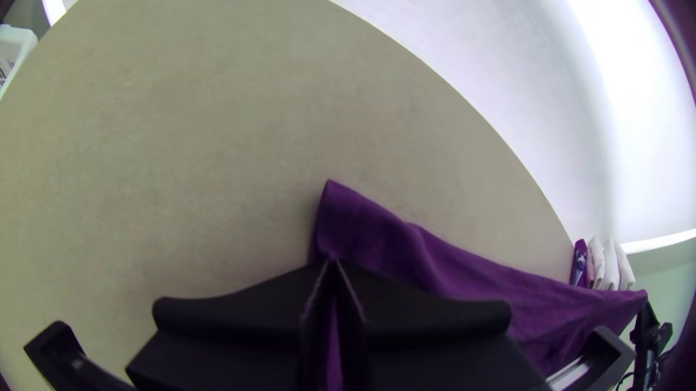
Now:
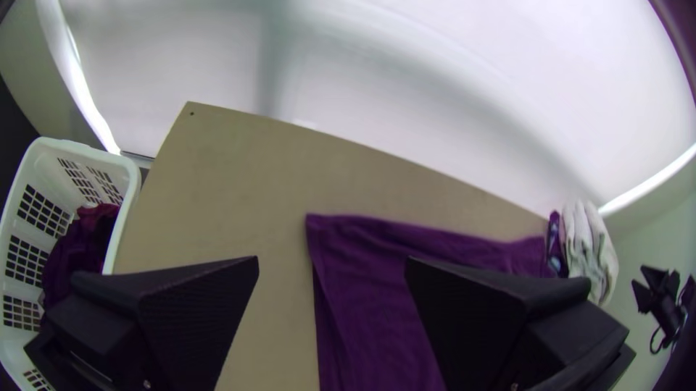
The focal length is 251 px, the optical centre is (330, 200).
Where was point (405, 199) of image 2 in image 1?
[484, 182]
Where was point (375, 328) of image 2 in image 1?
out of view
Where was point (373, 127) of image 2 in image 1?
[430, 57]
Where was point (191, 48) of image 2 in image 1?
out of view
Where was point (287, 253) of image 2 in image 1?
[236, 265]
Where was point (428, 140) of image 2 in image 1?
[495, 106]
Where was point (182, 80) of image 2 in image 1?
out of view
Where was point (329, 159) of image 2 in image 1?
[375, 64]
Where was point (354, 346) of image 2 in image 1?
out of view
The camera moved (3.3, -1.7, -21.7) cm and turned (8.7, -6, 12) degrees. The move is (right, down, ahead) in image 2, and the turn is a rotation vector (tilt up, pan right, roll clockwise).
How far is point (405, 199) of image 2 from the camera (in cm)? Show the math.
In image 1: (484, 182)
Lens distortion: too large to triangulate
Depth by eye: about 40.2 cm
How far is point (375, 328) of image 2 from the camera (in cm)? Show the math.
In image 1: out of view, so can't triangulate
Depth by eye: about 29.7 cm
